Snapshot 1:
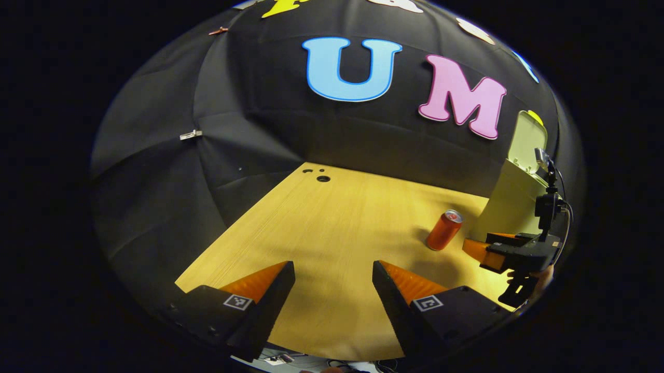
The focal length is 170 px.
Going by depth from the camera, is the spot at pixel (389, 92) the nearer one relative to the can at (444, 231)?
no
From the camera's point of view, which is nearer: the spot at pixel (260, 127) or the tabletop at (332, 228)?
the tabletop at (332, 228)
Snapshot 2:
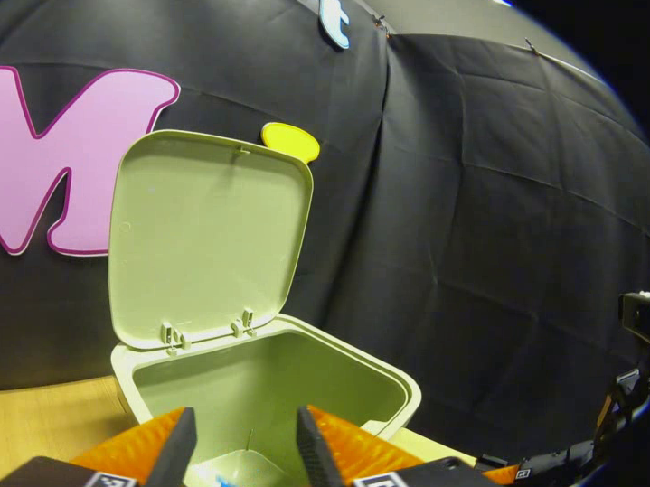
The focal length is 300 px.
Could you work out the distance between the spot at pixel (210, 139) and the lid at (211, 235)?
87 millimeters
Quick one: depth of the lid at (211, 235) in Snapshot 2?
218 millimeters
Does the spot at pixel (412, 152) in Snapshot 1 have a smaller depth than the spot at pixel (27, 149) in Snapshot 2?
no
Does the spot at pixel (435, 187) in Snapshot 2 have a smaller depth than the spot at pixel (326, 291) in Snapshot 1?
no
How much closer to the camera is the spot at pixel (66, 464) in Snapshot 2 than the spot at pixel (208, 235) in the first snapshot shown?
563 millimeters
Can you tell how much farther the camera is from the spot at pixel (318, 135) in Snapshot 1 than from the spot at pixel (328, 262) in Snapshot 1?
306 millimeters
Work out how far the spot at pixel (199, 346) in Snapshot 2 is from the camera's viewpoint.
214 millimeters
